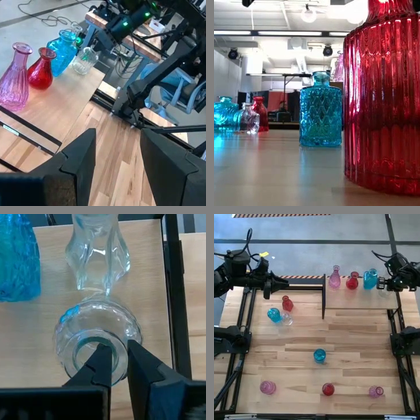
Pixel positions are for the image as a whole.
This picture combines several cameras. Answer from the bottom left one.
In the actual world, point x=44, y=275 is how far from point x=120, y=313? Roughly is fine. 120 mm.
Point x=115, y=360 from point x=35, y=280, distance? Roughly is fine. 105 mm.
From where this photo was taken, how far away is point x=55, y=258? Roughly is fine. 199 mm.
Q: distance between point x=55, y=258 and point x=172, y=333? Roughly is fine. 148 mm.
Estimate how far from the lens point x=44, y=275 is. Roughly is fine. 198 mm.
